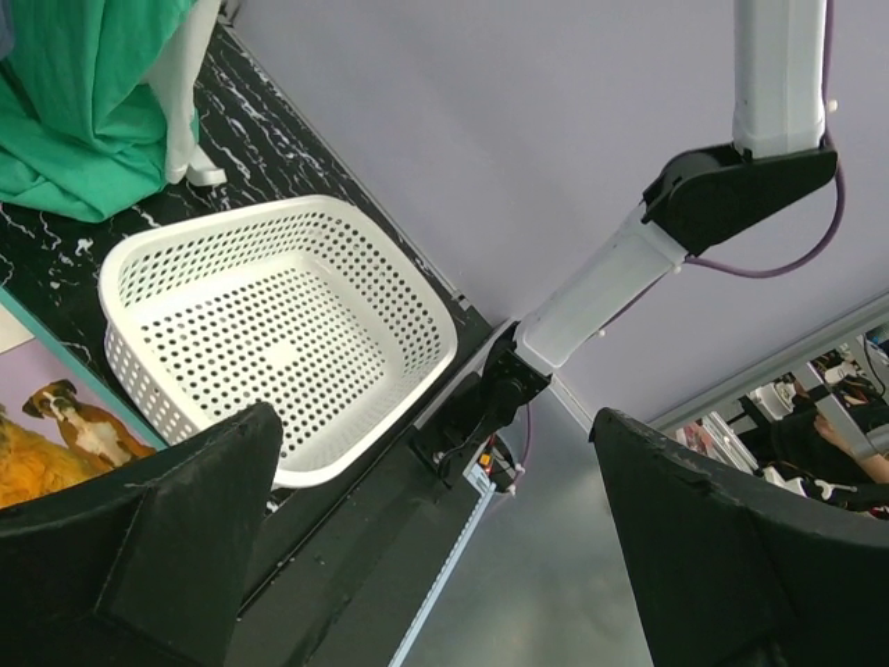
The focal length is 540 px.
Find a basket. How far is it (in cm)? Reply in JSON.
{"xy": [288, 305], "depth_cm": 59.9}
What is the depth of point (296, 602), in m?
0.42
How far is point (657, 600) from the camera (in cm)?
10.6
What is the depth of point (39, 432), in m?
0.37
